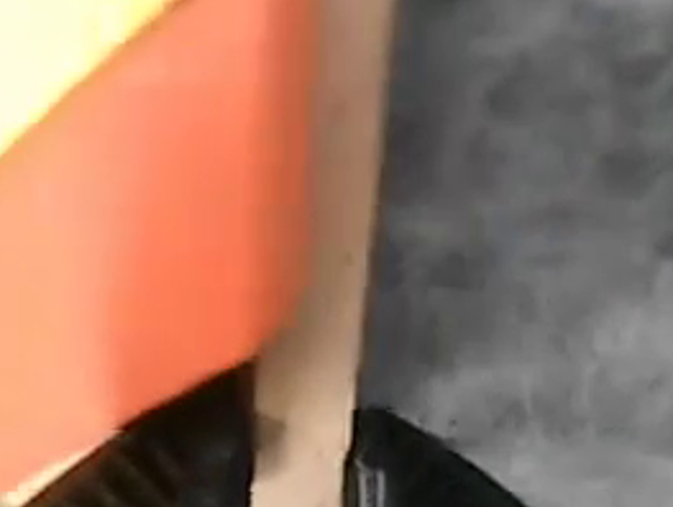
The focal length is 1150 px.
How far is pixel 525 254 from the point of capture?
12.4 centimetres

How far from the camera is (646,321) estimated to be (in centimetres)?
12.8

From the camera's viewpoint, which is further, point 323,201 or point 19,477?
point 19,477

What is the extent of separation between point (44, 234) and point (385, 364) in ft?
0.14

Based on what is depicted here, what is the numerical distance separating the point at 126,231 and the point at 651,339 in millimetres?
60

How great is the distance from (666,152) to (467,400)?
0.124 feet

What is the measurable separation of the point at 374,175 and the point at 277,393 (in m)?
0.03

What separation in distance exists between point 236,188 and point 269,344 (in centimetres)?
2.1

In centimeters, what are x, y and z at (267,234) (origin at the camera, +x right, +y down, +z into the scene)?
(-0.6, -0.2, 10.2)

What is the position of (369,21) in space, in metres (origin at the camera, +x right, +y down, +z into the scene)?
(0.003, -0.020, 0.101)

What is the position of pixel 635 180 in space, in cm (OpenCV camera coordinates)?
(3.1, -0.8, 11.9)

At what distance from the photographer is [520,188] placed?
119 mm

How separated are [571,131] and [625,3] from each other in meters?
0.01

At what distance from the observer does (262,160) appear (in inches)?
3.89

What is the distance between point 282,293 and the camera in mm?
107

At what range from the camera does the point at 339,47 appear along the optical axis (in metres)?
0.10

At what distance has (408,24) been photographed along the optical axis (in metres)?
0.11

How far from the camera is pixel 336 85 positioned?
0.10 m

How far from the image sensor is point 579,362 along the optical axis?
0.13 meters
